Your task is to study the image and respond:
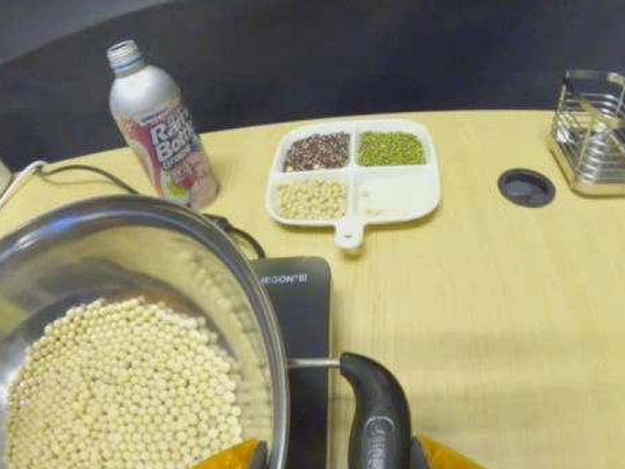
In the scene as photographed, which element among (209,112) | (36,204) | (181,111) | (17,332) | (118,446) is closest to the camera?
(118,446)

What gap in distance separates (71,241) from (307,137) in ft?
0.957

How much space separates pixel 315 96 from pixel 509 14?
0.296 m

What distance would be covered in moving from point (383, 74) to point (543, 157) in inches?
10.34

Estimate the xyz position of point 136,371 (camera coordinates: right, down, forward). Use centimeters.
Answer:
(-10.4, 8.8, 23.1)

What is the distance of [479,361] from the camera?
0.260 meters

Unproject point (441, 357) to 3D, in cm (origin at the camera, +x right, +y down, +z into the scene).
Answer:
(8.4, 9.0, 26.8)

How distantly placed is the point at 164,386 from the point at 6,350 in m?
0.140

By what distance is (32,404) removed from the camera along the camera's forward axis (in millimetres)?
229

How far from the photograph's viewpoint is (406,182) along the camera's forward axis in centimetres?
38.2

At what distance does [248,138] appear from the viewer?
1.666ft

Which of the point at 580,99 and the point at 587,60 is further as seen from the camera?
the point at 587,60

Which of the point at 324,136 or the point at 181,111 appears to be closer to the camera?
the point at 181,111

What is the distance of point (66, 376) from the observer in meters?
0.237

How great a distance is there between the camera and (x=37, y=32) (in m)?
0.491

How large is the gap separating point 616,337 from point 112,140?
72.8 cm

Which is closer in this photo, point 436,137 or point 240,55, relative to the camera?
point 436,137

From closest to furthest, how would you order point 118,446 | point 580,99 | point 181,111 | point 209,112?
point 118,446 < point 580,99 < point 181,111 < point 209,112

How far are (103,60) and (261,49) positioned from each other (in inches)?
9.33

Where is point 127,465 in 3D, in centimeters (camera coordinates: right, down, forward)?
(-10.1, 13.8, 19.1)

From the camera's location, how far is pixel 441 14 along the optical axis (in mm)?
471

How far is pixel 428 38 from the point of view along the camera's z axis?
50.2cm

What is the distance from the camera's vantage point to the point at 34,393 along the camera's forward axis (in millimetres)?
233
